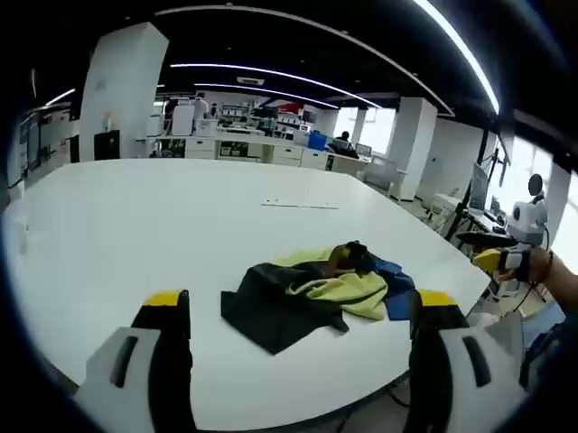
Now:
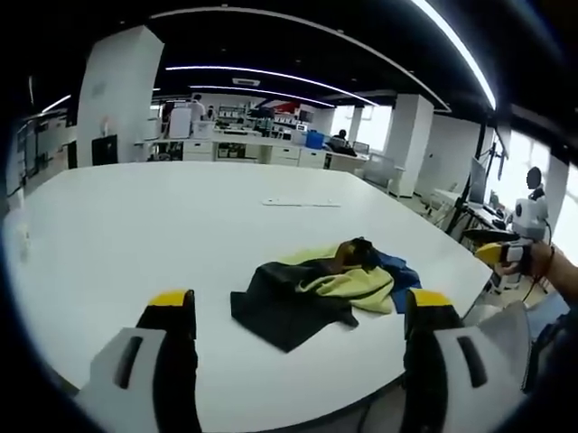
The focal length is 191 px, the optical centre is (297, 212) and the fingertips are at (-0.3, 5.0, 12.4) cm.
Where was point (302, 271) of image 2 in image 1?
[294, 273]
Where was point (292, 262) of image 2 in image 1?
[285, 264]
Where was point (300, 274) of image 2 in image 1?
[291, 277]
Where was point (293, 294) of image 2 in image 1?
[283, 296]
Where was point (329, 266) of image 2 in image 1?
[321, 269]
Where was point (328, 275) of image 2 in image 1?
[320, 279]
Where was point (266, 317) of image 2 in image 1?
[256, 319]
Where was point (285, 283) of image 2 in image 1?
[276, 285]
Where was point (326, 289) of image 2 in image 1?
[317, 292]
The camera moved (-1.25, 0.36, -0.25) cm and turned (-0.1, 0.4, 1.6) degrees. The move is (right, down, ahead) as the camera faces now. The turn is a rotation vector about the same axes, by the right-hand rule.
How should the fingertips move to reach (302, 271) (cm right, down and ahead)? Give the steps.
Same point in image 1: (294, 273)
Lens distortion: small
Corrected for the turn = (294, 273) rotated by (0.1, -0.4, -1.6) degrees = (294, 273)
Parallax in x = 294 - 302 = -8 px, too small to triangulate
Depth by eye: about 30.2 cm
Right of the camera: about 0.9 cm
Down from the camera: about 9.6 cm
Offset = (right, down, depth) - fingertips = (0.9, 9.6, 30.2) - (-0.3, 5.0, 12.4) = (1.2, 4.6, 17.8) cm
Between the fingers? no
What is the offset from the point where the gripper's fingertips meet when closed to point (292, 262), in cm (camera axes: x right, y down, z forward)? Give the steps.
Same point in image 1: (285, 264)
Lens distortion: small
Corrected for the turn = (285, 264) rotated by (0.1, -0.4, -1.6) degrees = (285, 264)
Parallax in x = 285 - 292 = -7 px, too small to triangulate
Depth by eye: about 37.3 cm
Right of the camera: about -1.0 cm
Down from the camera: about 10.1 cm
Offset = (right, down, depth) - fingertips = (-1.0, 10.1, 37.3) - (-0.3, 5.0, 12.4) = (-0.7, 5.1, 24.9) cm
Between the fingers? no
